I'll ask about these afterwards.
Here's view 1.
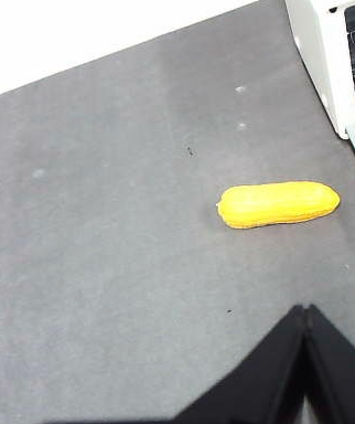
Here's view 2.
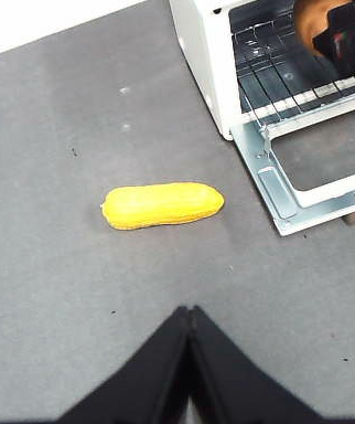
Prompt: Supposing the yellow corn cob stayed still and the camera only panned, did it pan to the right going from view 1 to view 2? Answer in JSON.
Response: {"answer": "yes"}

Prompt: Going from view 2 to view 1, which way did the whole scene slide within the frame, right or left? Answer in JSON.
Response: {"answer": "right"}

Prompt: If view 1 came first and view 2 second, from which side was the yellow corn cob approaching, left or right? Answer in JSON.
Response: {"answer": "right"}

